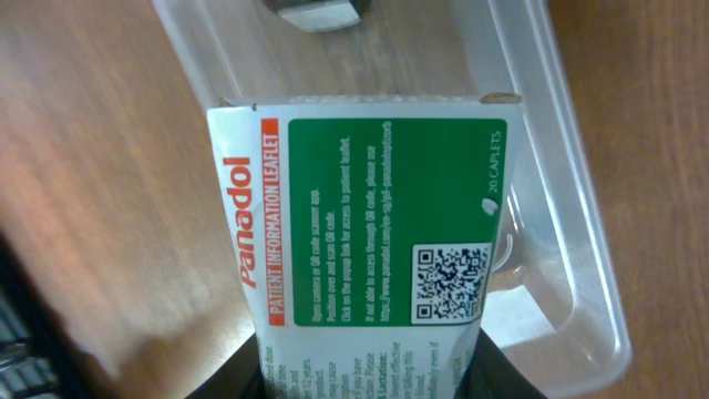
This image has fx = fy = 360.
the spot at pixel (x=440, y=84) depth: 23 cm.
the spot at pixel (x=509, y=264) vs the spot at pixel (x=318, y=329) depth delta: 19 cm.
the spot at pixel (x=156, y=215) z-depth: 28 cm.
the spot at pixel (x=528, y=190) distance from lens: 24 cm.
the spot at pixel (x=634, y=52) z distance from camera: 22 cm.
